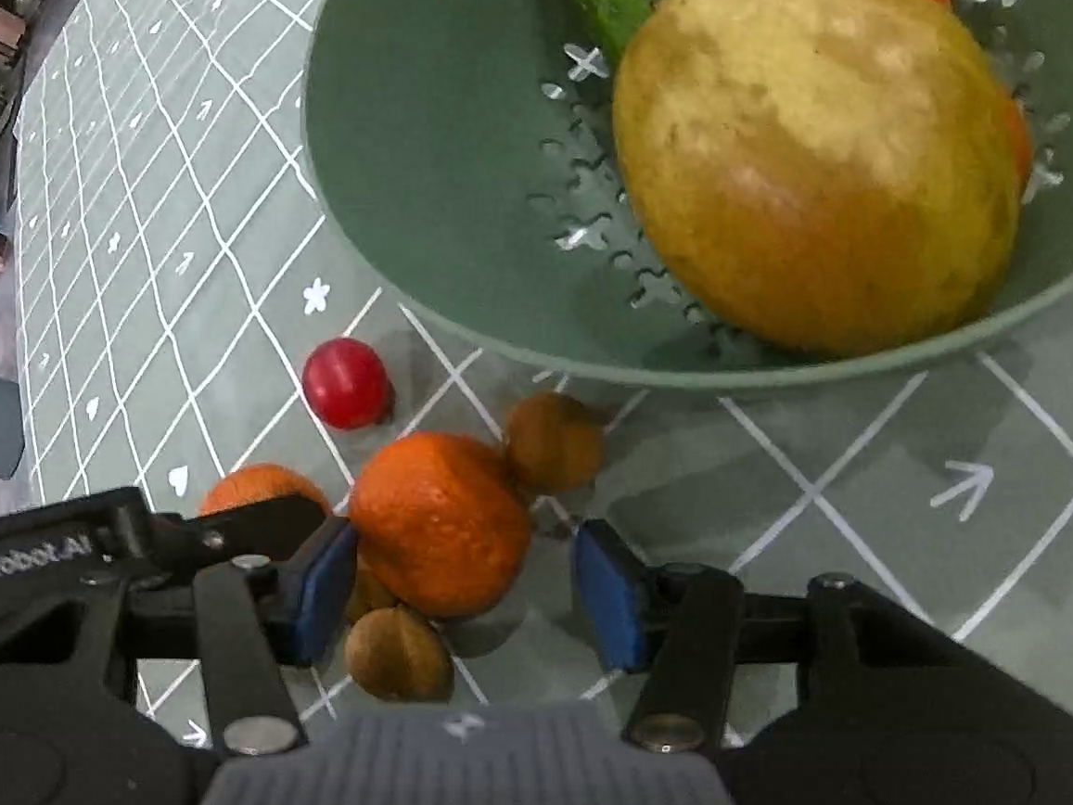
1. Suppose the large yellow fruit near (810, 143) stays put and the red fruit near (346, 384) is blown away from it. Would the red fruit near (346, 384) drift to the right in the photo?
No.
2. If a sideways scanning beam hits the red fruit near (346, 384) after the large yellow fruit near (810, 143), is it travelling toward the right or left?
Left.
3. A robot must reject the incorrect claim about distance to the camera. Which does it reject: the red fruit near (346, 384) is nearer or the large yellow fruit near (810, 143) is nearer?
The red fruit is nearer.
